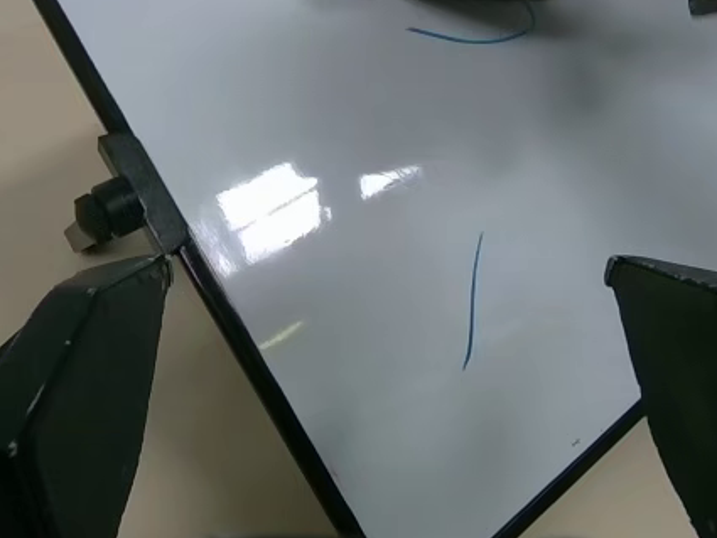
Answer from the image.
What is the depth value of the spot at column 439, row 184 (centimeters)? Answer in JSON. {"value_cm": 19.0}
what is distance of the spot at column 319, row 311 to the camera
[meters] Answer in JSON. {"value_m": 0.170}
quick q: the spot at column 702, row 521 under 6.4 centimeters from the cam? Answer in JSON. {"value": false}
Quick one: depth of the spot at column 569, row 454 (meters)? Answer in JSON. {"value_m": 0.191}
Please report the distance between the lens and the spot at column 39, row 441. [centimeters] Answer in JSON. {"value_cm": 6.3}
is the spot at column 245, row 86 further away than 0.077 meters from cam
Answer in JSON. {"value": true}
